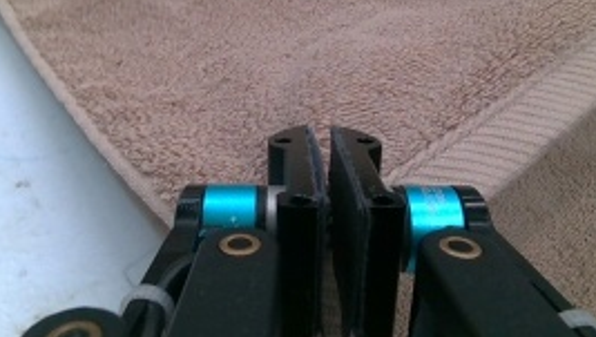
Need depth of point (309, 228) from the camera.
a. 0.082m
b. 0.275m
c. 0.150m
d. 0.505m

a

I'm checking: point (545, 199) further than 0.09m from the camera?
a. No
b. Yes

b

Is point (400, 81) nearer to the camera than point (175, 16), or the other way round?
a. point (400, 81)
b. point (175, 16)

a

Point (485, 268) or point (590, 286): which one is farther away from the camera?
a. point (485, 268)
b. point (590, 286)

b

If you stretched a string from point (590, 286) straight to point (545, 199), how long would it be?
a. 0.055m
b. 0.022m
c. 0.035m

c

